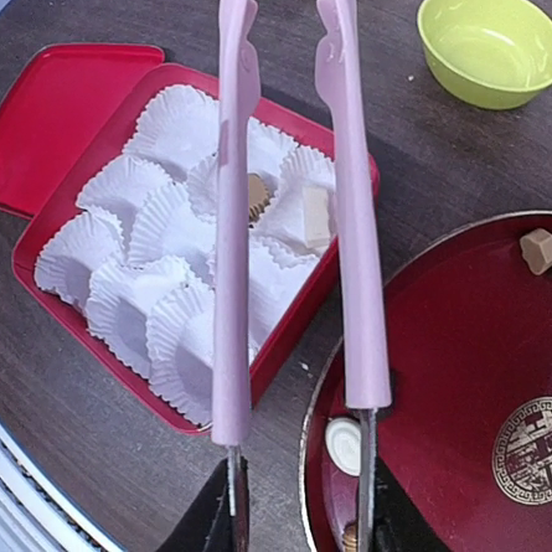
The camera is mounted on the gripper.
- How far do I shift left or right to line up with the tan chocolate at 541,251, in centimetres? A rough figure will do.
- Right 15 cm.
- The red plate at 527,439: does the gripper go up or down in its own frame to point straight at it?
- Down.
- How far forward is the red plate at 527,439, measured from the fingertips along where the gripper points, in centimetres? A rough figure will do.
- 9 cm.
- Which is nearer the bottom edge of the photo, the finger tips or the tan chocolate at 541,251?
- The finger tips.
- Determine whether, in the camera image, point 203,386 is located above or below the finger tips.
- Above.
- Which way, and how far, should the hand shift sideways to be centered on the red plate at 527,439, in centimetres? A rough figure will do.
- Right 14 cm.
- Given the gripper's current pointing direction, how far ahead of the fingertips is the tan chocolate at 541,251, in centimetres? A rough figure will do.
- 15 cm.
